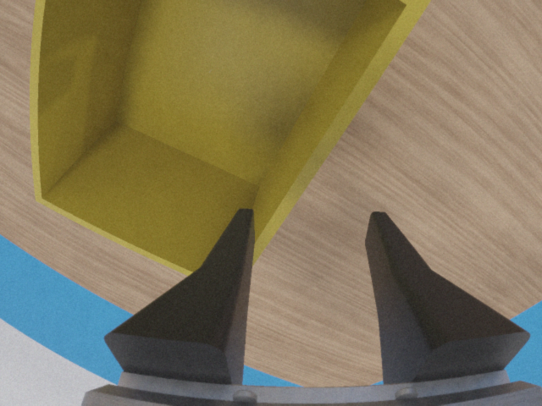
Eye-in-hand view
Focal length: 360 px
Relative to the jaws, the side-to-side position of the bin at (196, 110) is 6 centimeters left.
The left-right offset of the point at (374, 110) with respect to the end effector is 4 centimeters right.
The along-axis distance from the fingertips to the bin works out to 10 centimeters.
Projected onto the approach axis, the distance from the fingertips to the point at (506, 261) comes to 8 centimeters.
To be in line with the point at (506, 261), the fingertips should slide 18 centimeters right.
Aligning the TCP with the point at (541, 13) requires a shift to the right.
